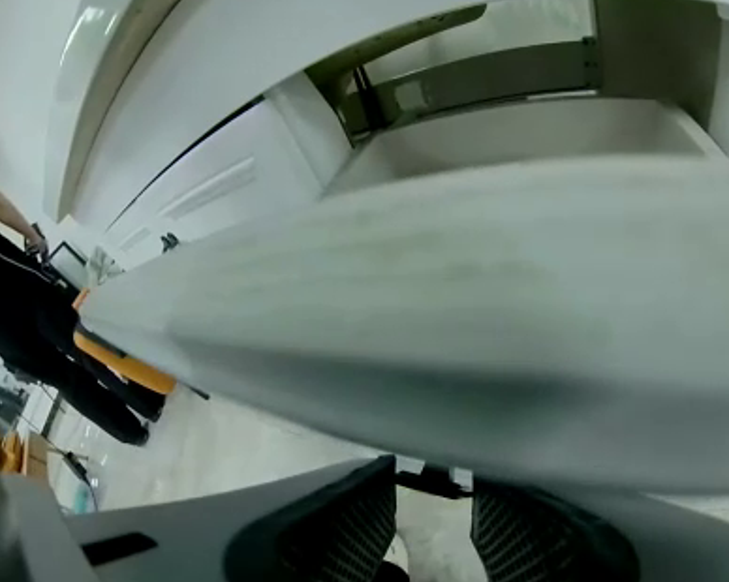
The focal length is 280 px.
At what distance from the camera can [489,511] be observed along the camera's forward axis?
2.93 inches

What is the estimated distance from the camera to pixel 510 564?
0.185 ft

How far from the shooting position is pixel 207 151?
0.785 feet

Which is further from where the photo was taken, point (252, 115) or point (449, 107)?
point (449, 107)

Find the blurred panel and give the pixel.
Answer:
(592, 325)

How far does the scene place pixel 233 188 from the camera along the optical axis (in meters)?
0.267

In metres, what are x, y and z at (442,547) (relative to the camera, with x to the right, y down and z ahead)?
(0.125, 0.507, 0.416)

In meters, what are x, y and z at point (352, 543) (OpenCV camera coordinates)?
(-0.008, 0.079, 0.071)

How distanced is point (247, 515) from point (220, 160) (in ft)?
0.880

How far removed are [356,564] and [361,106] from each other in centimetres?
68.4

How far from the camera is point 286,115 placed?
0.639ft

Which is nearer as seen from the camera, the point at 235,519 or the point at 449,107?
the point at 235,519

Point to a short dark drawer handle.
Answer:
(431,481)

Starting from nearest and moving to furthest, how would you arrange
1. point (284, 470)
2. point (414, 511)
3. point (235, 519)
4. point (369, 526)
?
point (235, 519) → point (369, 526) → point (414, 511) → point (284, 470)

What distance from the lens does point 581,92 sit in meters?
0.350

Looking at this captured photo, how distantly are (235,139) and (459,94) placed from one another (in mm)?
446

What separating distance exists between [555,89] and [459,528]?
857mm

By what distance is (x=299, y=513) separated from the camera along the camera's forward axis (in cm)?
5.9

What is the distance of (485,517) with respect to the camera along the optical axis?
76mm
